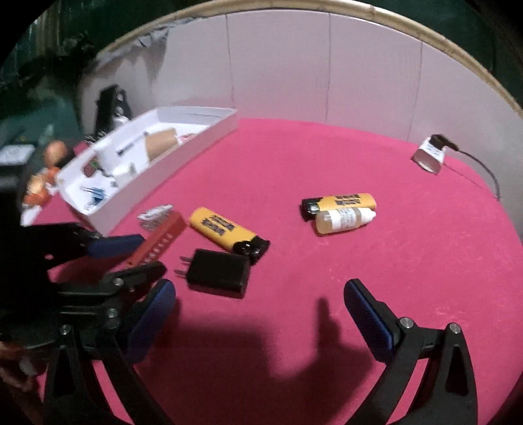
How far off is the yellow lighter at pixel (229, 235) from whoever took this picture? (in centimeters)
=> approximately 16.6 cm
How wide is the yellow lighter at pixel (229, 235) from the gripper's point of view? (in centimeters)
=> approximately 2.3 cm
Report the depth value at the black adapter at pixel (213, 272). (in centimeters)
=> approximately 13.4 cm
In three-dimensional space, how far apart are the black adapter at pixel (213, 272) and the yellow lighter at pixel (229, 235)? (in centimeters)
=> approximately 4.0 cm
